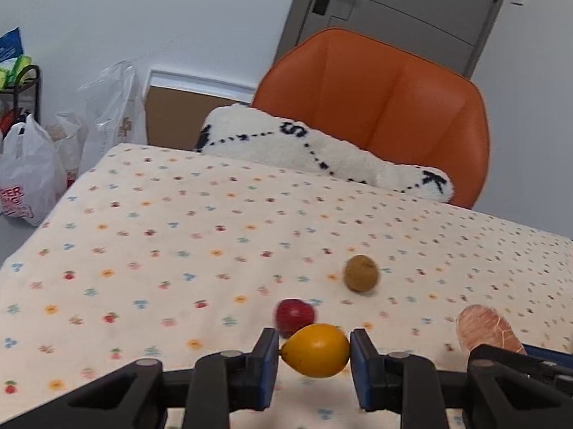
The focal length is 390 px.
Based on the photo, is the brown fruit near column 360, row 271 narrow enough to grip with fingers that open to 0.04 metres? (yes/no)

Yes.

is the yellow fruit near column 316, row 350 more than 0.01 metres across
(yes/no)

Yes.

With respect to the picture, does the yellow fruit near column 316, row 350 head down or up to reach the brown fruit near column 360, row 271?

up

